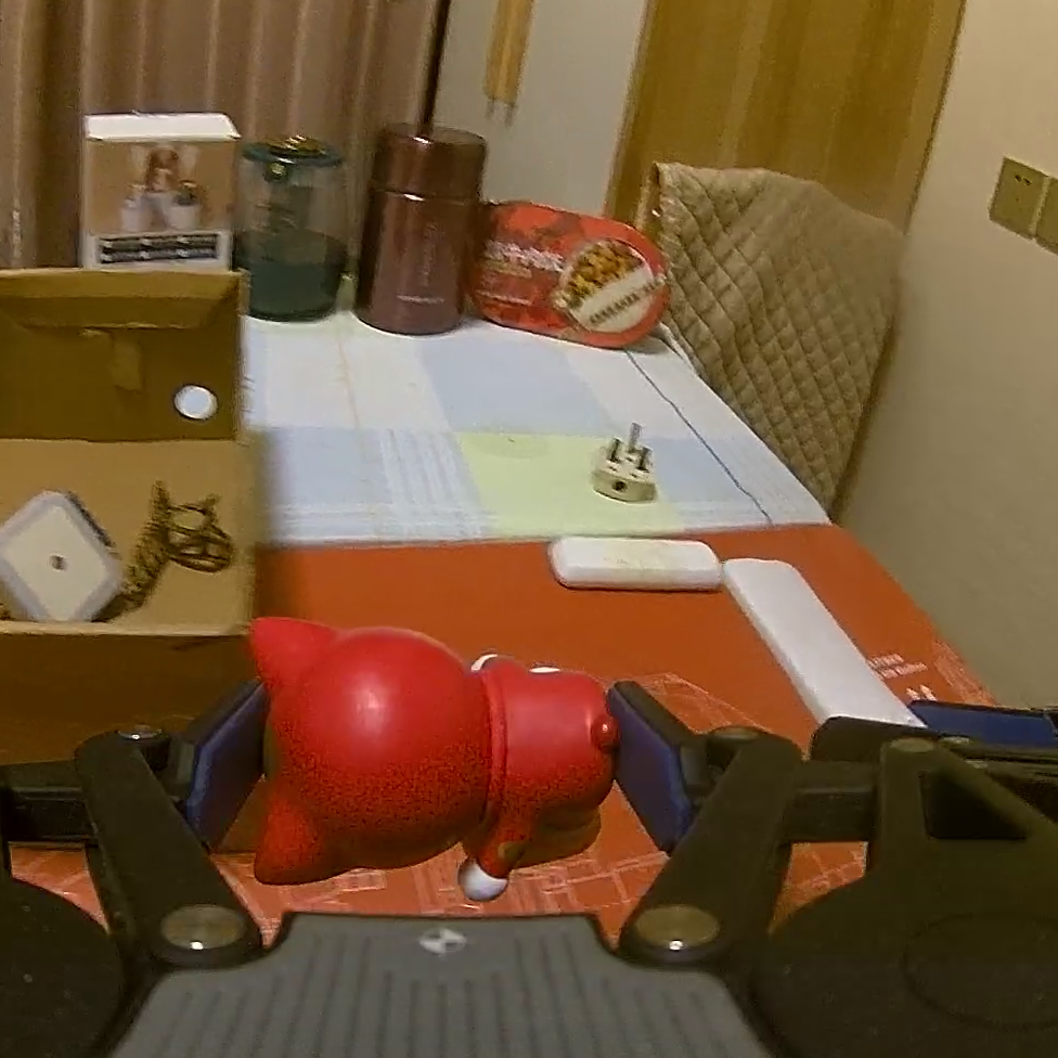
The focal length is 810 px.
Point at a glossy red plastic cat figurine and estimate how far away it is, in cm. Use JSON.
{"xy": [399, 751], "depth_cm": 12.3}
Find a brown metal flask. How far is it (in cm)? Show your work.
Location: (423, 204)
Edge pixels: (365, 222), (479, 238)
Apparent span = √((479 - 365)² + (238 - 222)²) = 115 px
Physical span ≈ 11.1 cm
Depth = focal length · physical span / apparent span = 810 · 11.1 / 115 = 78.2 cm
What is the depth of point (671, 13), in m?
0.768
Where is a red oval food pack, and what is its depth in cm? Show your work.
Location: (573, 278)
Edge pixels: (559, 337), (586, 216)
Apparent span = √((586 - 559)² + (337 - 216)²) = 124 px
Physical span ≈ 13.0 cm
Depth = focal length · physical span / apparent span = 810 · 13.0 / 124 = 84.9 cm
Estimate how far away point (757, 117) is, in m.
0.863
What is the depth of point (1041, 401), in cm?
82.5
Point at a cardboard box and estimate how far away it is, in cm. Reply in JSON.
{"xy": [8, 389], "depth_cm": 50.7}
